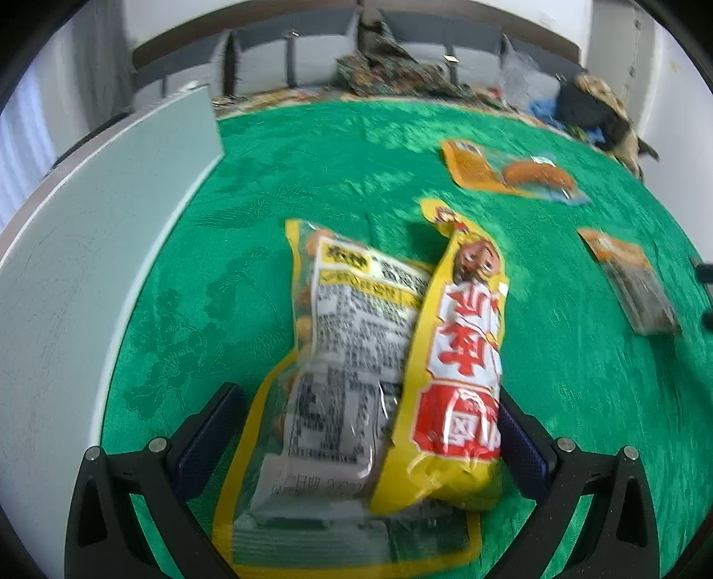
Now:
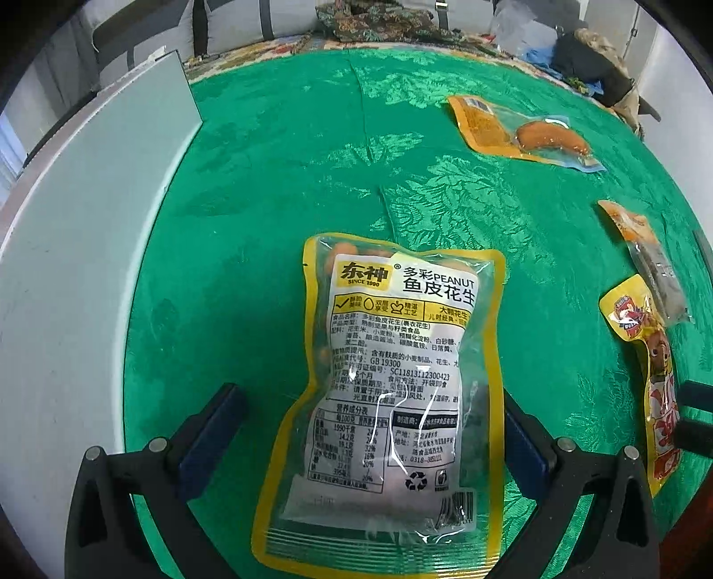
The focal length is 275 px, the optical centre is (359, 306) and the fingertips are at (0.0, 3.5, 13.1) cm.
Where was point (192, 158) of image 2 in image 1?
[211, 182]
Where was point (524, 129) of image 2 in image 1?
[511, 168]
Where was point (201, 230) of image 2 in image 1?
[212, 238]
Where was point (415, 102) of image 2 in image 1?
[412, 147]
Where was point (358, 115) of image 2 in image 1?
[359, 156]
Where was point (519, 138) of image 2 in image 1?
[505, 175]
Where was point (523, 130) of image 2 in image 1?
[510, 169]
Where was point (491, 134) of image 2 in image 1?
[478, 173]
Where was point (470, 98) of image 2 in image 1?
[461, 142]
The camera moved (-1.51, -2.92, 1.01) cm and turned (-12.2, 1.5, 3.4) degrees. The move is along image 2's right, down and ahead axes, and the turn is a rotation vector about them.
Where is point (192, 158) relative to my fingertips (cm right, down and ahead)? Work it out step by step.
Match in image 1: (211, 182)
Lens distortion: too large to triangulate
Depth by eye ~ 17.8 cm
Right of the camera ~ -14.4 cm
Down from the camera ~ -12.7 cm
From the fingertips = (right, down, depth) - fingertips = (-14.4, -12.7, 17.8) - (0.0, 3.5, 13.1) = (-14.4, -16.2, 4.7) cm
Would closing now pinch that exact spot? no
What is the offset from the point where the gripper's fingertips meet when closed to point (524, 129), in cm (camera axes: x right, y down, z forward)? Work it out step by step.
Match in image 1: (511, 168)
Lens distortion: too large to triangulate
Depth by eye ~ 17.2 cm
Right of the camera ~ 14.5 cm
Down from the camera ~ -15.6 cm
From the fingertips = (right, down, depth) - fingertips = (14.5, -15.6, 17.2) - (0.0, 3.5, 13.1) = (14.5, -19.1, 4.1) cm
Would closing now pinch that exact spot? no
